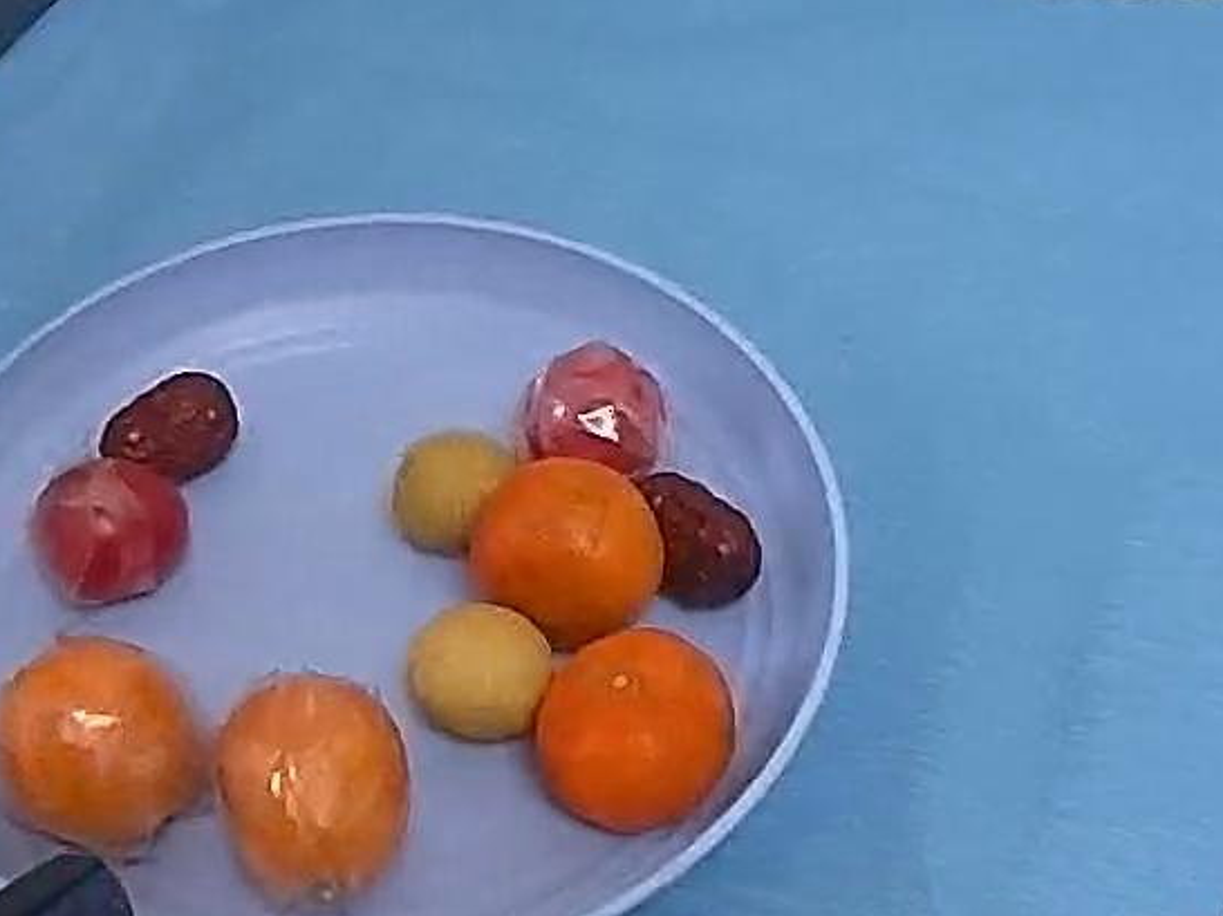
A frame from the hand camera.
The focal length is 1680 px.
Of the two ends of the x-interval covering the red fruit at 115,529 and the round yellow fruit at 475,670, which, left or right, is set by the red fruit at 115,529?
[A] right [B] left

[B]

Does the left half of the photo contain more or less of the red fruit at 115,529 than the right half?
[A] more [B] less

[A]

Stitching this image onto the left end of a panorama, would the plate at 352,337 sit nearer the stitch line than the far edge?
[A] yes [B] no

[B]

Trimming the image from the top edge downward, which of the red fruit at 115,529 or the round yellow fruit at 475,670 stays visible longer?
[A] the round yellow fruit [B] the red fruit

[A]

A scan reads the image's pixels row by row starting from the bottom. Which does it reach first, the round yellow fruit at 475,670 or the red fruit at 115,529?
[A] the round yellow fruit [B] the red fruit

[A]

